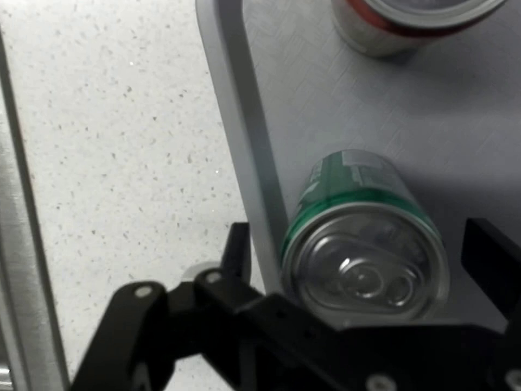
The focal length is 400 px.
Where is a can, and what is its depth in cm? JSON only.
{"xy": [364, 259], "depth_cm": 13.1}
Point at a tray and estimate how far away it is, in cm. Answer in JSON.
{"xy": [489, 112], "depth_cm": 21.3}
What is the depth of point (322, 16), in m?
0.209
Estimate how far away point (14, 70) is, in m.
0.238
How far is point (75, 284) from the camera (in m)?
0.274
